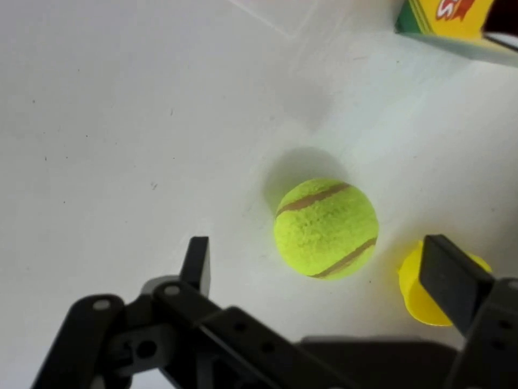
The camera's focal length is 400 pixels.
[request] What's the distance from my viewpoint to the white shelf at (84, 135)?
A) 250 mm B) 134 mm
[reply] A
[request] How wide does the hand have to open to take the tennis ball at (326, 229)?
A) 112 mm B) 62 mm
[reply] B
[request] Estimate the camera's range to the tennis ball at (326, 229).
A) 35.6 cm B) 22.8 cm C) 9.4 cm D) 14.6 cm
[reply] B
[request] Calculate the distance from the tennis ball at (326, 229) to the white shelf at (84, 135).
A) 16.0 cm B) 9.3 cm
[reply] A
